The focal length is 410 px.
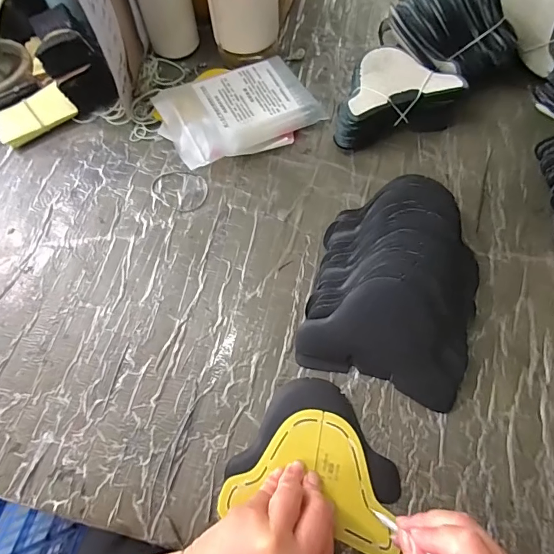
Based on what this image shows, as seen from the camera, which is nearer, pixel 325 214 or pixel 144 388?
pixel 144 388

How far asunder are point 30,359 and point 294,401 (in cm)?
24.7

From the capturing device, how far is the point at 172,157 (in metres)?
0.464

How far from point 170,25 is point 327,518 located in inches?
21.04

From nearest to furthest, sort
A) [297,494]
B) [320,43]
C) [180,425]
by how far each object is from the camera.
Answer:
[297,494]
[180,425]
[320,43]

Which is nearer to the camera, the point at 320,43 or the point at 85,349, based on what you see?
the point at 85,349

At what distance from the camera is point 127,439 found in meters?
0.357

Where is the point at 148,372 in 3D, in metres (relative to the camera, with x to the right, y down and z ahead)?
(-0.117, 0.085, 0.378)

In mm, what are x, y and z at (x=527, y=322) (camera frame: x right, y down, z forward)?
(231, 41, 381)

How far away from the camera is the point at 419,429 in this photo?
35.3cm

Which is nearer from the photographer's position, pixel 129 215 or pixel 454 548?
pixel 454 548

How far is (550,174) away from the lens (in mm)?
416

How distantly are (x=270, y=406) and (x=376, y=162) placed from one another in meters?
0.285

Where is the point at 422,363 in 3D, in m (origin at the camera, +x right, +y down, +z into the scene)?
(0.125, 0.073, 0.357)

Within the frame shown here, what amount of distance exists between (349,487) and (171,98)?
0.421 metres

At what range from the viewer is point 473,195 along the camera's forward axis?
0.434 meters

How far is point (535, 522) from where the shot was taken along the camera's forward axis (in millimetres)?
325

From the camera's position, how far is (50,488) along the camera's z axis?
34.3cm

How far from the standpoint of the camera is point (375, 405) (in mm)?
361

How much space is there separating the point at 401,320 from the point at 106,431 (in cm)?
27.0

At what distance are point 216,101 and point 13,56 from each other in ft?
0.987

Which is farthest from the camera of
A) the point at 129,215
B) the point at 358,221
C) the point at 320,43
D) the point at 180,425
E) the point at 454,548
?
the point at 320,43

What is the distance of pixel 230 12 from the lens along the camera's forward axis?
43.4 cm
